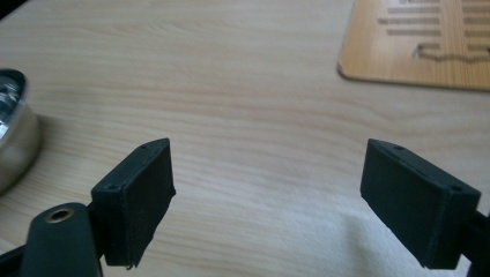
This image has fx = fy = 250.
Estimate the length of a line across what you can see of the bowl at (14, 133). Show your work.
True span ≈ 8.3 cm
Edges: (20, 72), (20, 177)
Apparent span = 177 - 72 = 105 px
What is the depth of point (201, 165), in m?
0.166
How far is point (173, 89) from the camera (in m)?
0.218
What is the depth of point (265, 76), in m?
0.200
